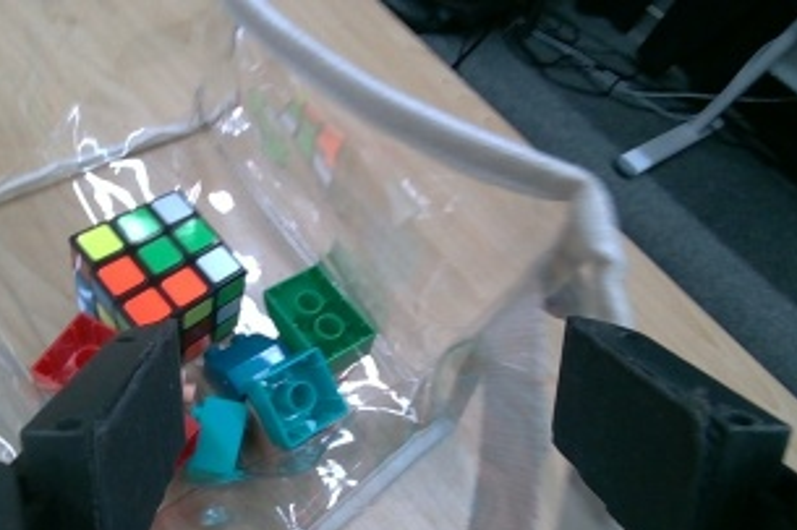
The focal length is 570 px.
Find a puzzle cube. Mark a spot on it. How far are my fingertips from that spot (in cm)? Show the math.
Where the fingertips would meet: pixel (365, 357), depth: about 11.2 cm
Puzzle cube: pixel (158, 267), depth: about 23.8 cm
Ahead = object depth - fingertip depth = 23.8 - 11.2 = 12.6 cm
Right of the fingertips: about -7.7 cm
Down from the fingertips: about -2.8 cm
Distance = sqrt(ahead^2 + right^2 + down^2) = sqrt(12.6^2 + (-7.7)^2 + (-2.8)^2) = 15.0 cm
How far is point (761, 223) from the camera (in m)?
1.52
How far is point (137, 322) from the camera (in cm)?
22.6
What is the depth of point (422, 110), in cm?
11.5
